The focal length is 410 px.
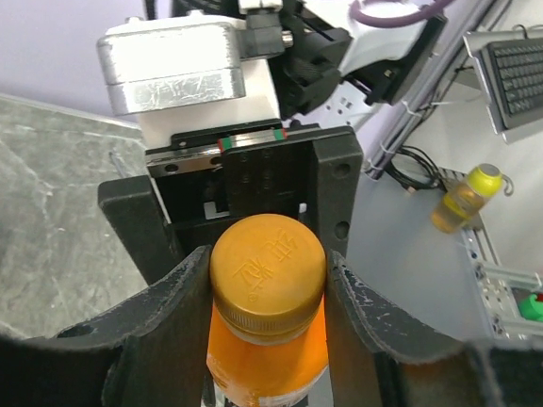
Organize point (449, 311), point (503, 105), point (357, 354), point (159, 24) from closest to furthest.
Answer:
point (357, 354)
point (159, 24)
point (503, 105)
point (449, 311)

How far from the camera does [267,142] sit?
0.178 metres

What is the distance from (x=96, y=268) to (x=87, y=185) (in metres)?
0.166

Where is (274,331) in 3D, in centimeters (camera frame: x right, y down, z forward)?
(0.1, 4.1, 13.0)

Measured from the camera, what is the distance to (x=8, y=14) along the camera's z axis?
0.713 m

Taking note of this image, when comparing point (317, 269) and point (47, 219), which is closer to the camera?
point (317, 269)

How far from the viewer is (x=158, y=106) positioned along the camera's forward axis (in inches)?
4.97

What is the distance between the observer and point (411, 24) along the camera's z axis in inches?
15.76

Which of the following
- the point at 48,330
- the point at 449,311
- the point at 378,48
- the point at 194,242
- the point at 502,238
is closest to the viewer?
the point at 194,242

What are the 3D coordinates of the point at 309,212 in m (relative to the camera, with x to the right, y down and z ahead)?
(0.019, 0.004, 0.199)

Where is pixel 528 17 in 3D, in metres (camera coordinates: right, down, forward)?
(0.549, -0.398, 0.845)

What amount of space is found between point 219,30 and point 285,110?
0.165m

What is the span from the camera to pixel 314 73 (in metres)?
0.279

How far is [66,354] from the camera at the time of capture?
45 mm

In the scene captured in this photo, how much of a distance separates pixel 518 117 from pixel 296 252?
27.44 inches

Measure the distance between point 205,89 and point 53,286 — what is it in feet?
1.861

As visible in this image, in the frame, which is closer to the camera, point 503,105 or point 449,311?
point 503,105

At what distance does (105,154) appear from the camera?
76.6 centimetres

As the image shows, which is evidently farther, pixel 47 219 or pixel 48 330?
pixel 47 219

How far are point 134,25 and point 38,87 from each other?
83.1 cm

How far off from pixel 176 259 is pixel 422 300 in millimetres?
682

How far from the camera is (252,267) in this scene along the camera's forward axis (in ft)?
0.431

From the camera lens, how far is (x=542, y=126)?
70.9cm
